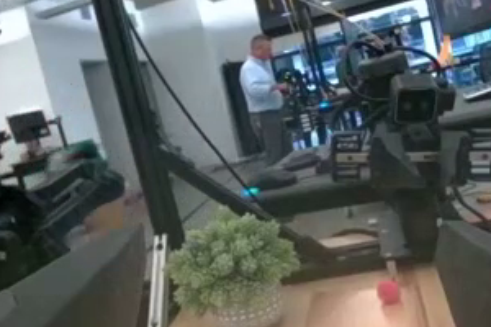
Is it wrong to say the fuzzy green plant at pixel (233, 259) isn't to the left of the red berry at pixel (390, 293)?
Yes.
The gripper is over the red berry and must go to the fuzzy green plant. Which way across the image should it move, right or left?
Left.
